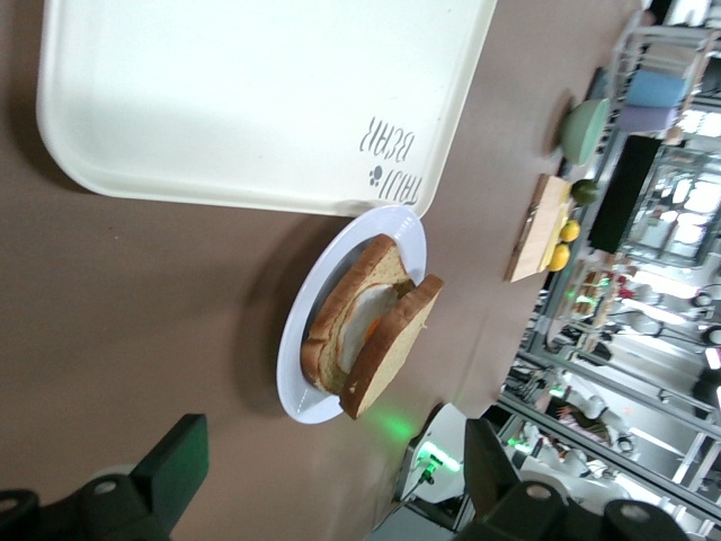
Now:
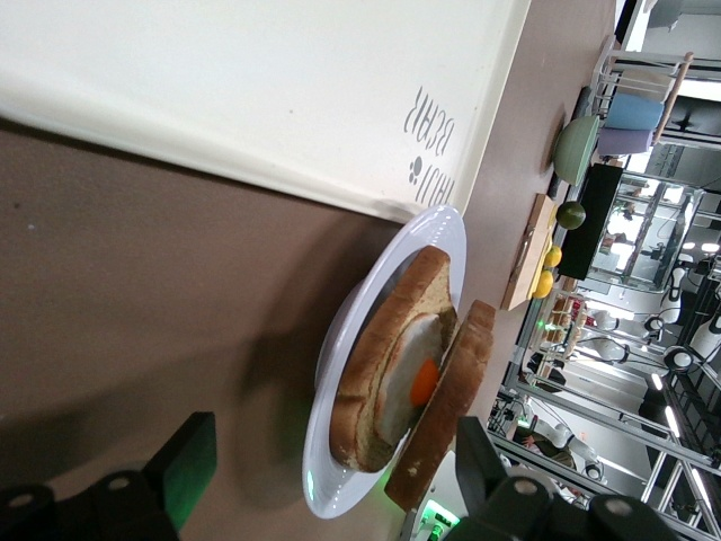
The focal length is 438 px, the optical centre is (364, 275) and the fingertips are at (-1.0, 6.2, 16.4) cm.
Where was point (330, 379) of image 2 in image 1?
[294, 323]
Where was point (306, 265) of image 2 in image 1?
[281, 250]
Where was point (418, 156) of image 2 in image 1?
[377, 165]
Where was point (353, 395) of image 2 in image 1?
[318, 338]
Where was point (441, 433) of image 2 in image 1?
[369, 364]
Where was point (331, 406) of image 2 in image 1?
[299, 342]
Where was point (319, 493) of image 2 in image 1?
[293, 401]
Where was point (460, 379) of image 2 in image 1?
[384, 329]
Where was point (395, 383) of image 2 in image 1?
[351, 332]
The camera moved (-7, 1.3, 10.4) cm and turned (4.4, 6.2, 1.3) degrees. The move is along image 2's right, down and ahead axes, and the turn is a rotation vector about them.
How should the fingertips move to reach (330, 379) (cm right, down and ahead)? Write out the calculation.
Same point in image 1: (294, 323)
Lens distortion: small
Corrected for the turn = (294, 323) rotated by (-4.4, -6.2, -1.3) degrees = (245, 361)
Shift in x = 245 - 330 = -85 px
Pixels from centre = 245 - 364 = -119 px
Depth = (focal length * move right - pixels from centre * move ahead) / shift = (438 * (-7) - (-119) * 10.4) / (-85) = (-3066 - (-1237.6)) / (-85) = -1828.4 / (-85) = 21.5 cm
Right of the camera = (x - centre x) * depth / focal length = (330 - 364) * 21.5 / 438 = -1.7 cm
Down from the camera = (y - centre y) * depth / focal length = (379 - 275) * 21.5 / 438 = 5.1 cm
From the fingertips = (right, down, depth) - fingertips = (-1.7, 5.1, 21.5) - (-1.0, 6.2, 16.4) = (-0.7, -1.1, 5.1) cm
Would closing now pinch that exact spot? no
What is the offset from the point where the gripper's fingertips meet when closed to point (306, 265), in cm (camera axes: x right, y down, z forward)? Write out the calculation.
Same point in image 1: (281, 250)
Lens distortion: small
Corrected for the turn = (281, 250) rotated by (-4.4, -6.2, -1.3) degrees = (231, 286)
Shift in x = 231 - 306 = -75 px
Pixels from centre = 231 - 364 = -133 px
Depth = (focal length * move right - pixels from centre * move ahead) / shift = (438 * (-7) - (-133) * 10.4) / (-75) = (-3066 - (-1383.2)) / (-75) = -1682.8 / (-75) = 22.4 cm
Right of the camera = (x - centre x) * depth / focal length = (306 - 364) * 22.4 / 438 = -3.0 cm
Down from the camera = (y - centre y) * depth / focal length = (265 - 275) * 22.4 / 438 = -0.5 cm
From the fingertips = (right, down, depth) - fingertips = (-3.0, -0.5, 22.4) - (-1.0, 6.2, 16.4) = (-2.0, -6.7, 6.0) cm
Would closing now pinch that exact spot? no
